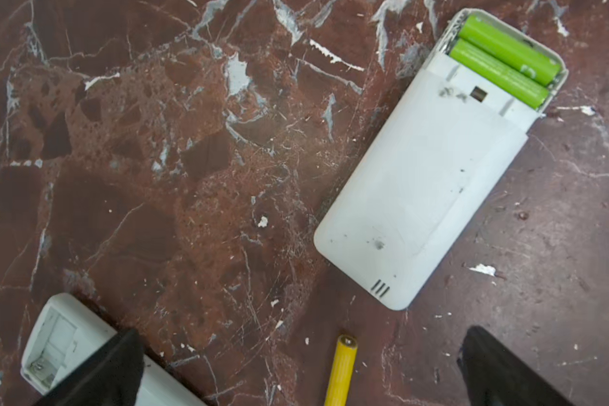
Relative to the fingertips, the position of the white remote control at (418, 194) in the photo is higher.
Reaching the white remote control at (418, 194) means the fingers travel 5.3 centimeters to the right, 1.0 centimeters up and 6.2 centimeters forward.
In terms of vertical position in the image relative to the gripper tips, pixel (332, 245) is further up.
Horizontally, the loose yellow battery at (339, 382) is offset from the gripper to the right.
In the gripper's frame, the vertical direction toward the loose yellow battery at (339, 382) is down.
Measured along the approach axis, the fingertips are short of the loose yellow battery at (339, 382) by 3.9 centimeters.
